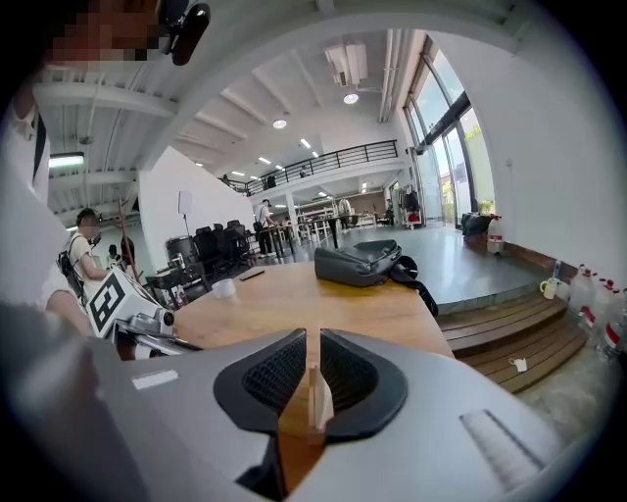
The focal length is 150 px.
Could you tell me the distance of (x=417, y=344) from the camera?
0.741ft

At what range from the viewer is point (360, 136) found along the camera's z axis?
15.317 ft

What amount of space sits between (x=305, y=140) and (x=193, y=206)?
4594mm

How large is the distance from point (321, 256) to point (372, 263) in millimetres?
217

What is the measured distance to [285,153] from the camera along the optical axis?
5.196m

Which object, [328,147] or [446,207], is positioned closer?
[446,207]

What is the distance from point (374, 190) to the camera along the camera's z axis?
5.511 m

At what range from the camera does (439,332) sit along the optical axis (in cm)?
23.1

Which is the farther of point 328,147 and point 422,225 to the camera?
point 328,147

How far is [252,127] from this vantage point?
4.197 m

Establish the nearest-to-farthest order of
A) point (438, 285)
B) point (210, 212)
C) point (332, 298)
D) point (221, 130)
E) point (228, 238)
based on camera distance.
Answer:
point (332, 298), point (438, 285), point (228, 238), point (210, 212), point (221, 130)

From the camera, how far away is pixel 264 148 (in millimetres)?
4916

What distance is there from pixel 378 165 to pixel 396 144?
44.20 inches

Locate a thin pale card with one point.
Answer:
(315, 400)

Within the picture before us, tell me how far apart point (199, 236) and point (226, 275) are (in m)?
0.976

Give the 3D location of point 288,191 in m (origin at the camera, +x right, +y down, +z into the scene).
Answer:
(-1.083, -2.596, 5.794)

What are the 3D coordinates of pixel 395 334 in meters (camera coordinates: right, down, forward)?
(0.171, 0.171, 0.269)

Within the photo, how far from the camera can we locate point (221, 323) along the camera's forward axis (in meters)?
0.418
